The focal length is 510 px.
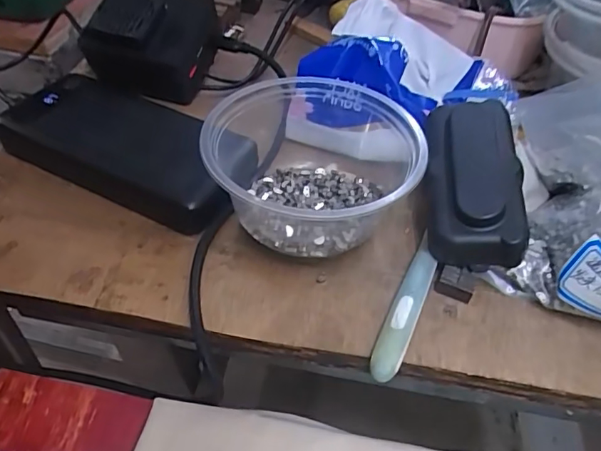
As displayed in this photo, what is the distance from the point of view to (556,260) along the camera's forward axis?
26.4 centimetres

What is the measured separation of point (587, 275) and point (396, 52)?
162 mm

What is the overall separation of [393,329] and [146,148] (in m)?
0.178

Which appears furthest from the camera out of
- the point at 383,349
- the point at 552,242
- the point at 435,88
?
the point at 435,88

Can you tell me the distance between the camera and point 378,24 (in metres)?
0.326

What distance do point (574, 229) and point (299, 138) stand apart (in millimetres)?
177

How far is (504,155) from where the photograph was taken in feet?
0.902

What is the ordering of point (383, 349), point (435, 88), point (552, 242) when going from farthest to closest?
point (435, 88) → point (552, 242) → point (383, 349)

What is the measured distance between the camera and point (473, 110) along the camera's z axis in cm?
29.6

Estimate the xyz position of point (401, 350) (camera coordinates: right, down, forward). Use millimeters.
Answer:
(46, 57, 236)

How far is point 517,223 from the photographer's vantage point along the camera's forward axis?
25.8 cm

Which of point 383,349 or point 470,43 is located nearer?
point 383,349

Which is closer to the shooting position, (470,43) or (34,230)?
(34,230)

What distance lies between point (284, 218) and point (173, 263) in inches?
2.55

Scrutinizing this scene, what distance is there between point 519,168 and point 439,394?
135mm

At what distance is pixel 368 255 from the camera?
0.945 ft

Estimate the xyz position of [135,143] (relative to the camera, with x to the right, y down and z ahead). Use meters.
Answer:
(-0.100, -0.050, 0.311)

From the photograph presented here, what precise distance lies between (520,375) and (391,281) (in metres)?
0.076

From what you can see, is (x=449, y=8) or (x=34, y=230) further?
(x=449, y=8)

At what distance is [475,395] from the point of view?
0.967 feet

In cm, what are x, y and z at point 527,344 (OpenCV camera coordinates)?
(11.2, 5.9, 25.4)

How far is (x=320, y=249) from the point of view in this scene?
26.9cm

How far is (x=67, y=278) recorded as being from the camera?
0.265 m
